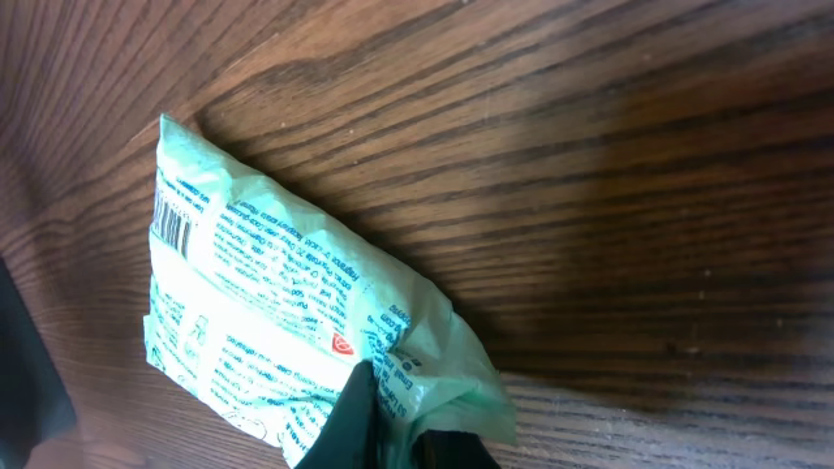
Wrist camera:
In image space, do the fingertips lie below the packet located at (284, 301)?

Yes

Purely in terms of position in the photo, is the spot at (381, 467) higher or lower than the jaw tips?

Lower

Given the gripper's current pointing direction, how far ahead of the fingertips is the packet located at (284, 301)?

Roughly 2.3 cm

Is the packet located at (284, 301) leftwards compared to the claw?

Yes

